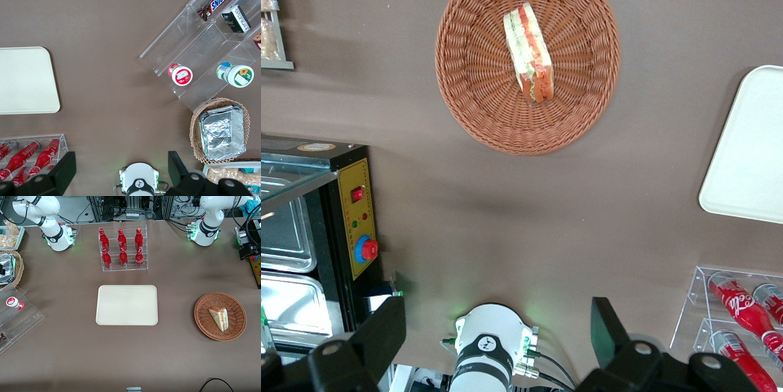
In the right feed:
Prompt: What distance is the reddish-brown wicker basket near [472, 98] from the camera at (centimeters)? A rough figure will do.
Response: The depth is 56 centimeters.

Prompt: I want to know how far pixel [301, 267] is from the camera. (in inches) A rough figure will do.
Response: 24 inches or so.

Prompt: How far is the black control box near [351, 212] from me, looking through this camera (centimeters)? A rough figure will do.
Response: I'd say 60 centimeters.

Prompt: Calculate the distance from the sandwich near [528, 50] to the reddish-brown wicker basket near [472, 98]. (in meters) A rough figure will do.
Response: My estimate is 0.15 meters.

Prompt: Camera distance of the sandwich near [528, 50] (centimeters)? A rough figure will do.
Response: I'd estimate 44 centimeters.

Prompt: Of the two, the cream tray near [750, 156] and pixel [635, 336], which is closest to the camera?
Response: I'd say the cream tray near [750, 156].

